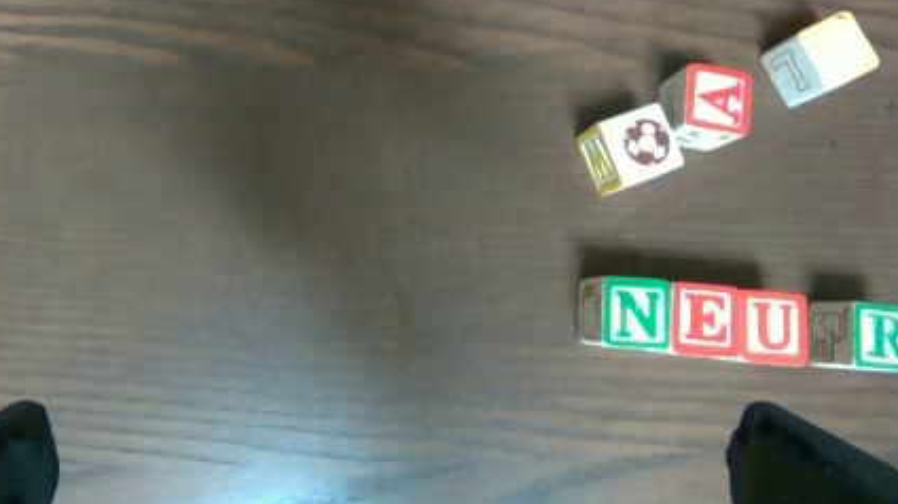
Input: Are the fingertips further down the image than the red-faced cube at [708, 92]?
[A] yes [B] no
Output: A
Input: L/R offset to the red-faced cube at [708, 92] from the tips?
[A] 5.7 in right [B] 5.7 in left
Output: A
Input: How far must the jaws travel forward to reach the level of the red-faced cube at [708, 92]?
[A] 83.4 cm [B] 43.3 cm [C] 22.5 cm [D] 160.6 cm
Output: C
